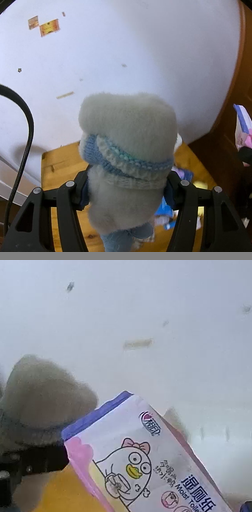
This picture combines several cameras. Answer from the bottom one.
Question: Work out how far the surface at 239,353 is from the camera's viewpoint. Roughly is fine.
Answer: Roughly 0.46 m.

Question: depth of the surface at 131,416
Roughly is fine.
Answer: Approximately 0.10 m.

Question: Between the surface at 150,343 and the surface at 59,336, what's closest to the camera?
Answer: That's the surface at 150,343.

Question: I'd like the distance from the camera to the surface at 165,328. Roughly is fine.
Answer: That's 0.50 m.

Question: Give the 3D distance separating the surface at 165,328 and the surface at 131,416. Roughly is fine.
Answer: 0.43 m

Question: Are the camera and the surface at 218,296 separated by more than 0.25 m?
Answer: yes

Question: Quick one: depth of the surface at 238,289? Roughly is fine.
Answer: Somewhere near 0.41 m.

